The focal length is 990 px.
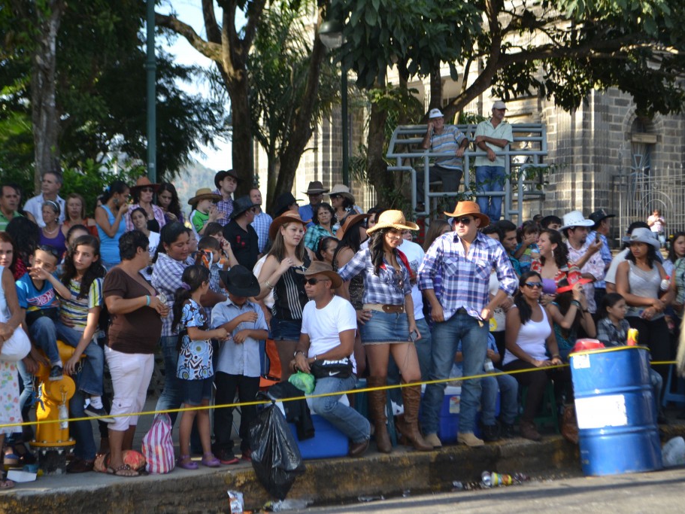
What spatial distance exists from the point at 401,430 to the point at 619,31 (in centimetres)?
984

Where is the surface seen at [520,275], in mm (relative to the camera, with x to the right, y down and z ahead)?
(1920, 195, 10737)

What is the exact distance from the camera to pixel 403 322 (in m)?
8.58

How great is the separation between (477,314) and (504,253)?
0.62m

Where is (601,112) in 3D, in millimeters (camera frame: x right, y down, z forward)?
(7141, -3975, 27456)

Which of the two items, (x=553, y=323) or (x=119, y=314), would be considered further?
(x=553, y=323)

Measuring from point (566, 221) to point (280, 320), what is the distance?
418 centimetres

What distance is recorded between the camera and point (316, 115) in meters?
21.9

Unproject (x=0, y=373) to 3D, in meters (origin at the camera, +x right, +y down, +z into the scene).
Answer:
(-2.51, 0.86, 7.26)

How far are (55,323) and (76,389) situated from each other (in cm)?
57

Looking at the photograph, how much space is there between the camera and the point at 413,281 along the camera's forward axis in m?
9.13

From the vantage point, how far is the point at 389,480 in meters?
8.33

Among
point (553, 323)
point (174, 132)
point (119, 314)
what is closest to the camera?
point (119, 314)

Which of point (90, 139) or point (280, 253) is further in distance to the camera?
point (90, 139)

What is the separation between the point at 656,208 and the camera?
24228 millimetres

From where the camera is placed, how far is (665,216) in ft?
77.7

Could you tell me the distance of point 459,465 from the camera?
867cm

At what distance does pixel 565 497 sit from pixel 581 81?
11.4 metres

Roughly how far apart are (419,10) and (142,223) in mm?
4249

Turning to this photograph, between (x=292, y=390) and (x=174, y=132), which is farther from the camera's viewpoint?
(x=174, y=132)

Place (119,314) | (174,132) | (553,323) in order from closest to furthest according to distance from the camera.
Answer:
1. (119,314)
2. (553,323)
3. (174,132)

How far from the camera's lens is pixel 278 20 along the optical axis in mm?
20781

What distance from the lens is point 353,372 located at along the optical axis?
843 cm
